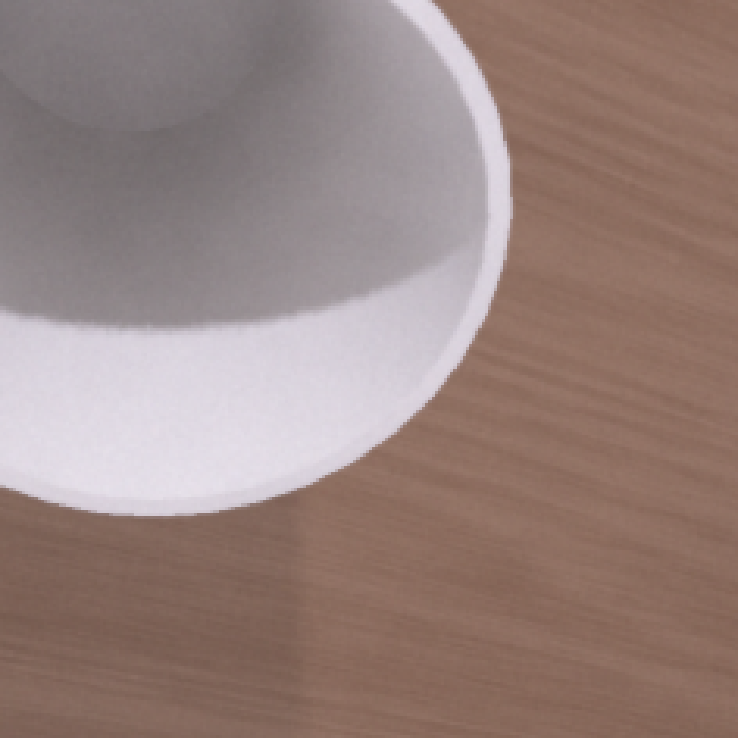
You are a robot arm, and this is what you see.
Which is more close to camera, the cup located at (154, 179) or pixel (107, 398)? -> pixel (107, 398)
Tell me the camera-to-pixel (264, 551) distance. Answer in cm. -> about 33.7 cm
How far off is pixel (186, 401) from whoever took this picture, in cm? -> about 21.3 cm
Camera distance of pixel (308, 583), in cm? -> about 34.6 cm
